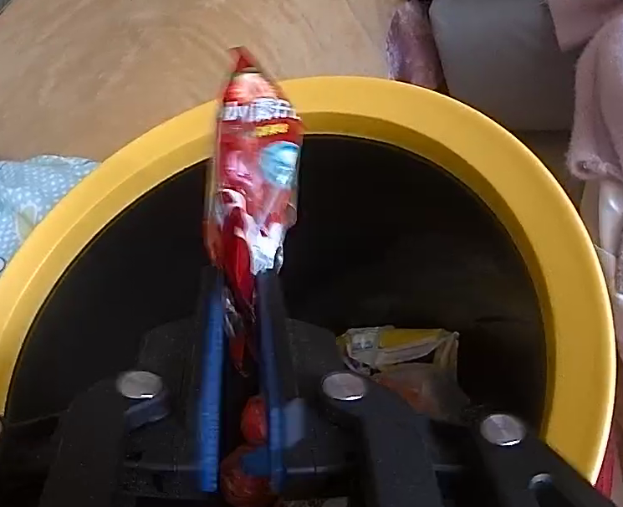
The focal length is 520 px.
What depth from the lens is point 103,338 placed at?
276mm

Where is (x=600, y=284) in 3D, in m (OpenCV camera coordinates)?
(0.084, 0.012, 0.132)

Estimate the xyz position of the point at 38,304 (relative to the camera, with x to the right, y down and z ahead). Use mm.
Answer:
(-140, 31, 241)

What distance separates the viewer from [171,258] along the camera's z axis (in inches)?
11.37

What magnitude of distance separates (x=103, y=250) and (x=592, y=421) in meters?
0.241

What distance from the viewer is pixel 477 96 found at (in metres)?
0.659

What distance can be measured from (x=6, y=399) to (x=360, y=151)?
8.25 inches

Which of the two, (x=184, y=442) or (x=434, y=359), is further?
(x=434, y=359)

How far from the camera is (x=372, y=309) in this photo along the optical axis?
351mm

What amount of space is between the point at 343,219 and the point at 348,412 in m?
0.199

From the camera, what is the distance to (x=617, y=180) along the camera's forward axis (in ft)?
0.984

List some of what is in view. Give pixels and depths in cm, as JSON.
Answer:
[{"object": "red snack wrapper", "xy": [255, 176], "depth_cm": 12.9}]

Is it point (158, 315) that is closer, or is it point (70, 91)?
point (158, 315)

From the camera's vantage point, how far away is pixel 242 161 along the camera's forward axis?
0.129 metres

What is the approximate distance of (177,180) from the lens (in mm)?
263

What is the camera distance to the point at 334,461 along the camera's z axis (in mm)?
75

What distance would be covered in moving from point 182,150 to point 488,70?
505mm

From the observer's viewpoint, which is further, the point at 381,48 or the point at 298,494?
the point at 381,48
